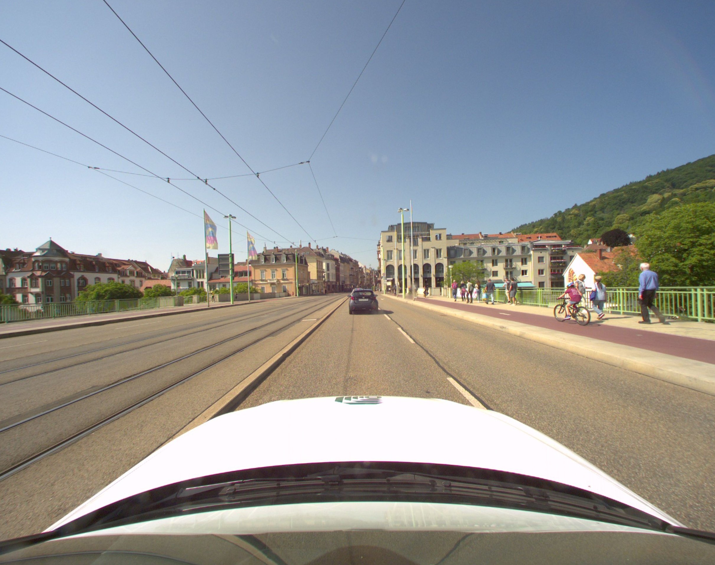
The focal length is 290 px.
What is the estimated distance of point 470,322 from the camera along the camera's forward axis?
39.1ft

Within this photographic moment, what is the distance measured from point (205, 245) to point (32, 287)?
74492 mm

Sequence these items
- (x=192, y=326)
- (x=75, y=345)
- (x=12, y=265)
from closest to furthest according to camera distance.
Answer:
(x=75, y=345) → (x=192, y=326) → (x=12, y=265)

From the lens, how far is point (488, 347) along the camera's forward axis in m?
7.11

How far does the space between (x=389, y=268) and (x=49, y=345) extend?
61.3 meters

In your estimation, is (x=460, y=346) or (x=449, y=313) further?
(x=449, y=313)

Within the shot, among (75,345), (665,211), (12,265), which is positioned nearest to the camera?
(75,345)

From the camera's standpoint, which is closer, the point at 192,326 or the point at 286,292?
the point at 192,326

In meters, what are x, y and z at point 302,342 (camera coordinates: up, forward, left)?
(-1.67, 8.01, 1.56)

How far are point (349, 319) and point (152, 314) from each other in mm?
16151

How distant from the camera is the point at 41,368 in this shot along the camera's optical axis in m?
5.60

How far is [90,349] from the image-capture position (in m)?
7.52

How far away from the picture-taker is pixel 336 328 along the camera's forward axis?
10786 millimetres

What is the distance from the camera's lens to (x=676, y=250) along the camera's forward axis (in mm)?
28045

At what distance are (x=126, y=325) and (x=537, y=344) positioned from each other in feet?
60.6

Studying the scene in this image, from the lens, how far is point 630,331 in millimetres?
7564

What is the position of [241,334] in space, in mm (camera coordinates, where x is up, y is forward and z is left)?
(-1744, 9735, 3995)

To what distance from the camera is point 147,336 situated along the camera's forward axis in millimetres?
9526

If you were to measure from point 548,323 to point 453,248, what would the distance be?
60652 millimetres

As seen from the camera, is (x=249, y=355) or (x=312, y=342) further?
(x=312, y=342)

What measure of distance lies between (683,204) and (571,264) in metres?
29.0

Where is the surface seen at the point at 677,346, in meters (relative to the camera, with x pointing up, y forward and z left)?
(-1.27, 5.76, -6.40)

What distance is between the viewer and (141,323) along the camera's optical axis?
15.7 meters
